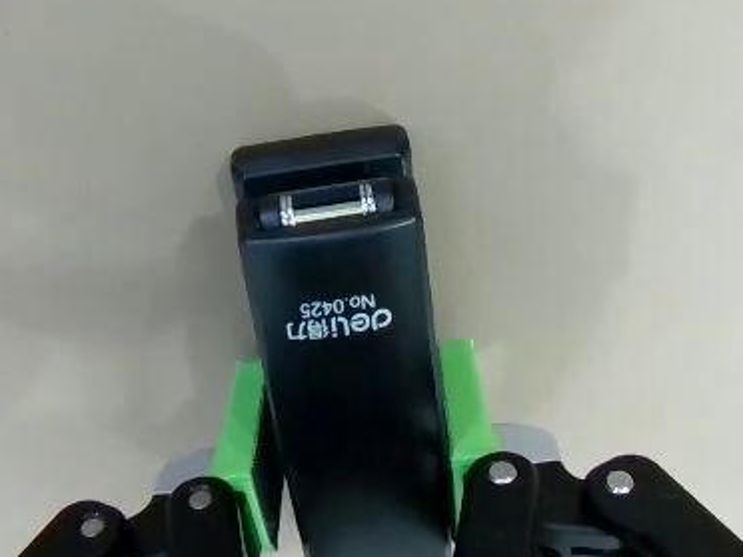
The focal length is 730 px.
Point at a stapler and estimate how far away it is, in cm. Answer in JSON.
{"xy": [340, 362], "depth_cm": 11.1}
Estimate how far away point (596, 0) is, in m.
0.125
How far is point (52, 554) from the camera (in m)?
0.092
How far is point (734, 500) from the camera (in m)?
0.202
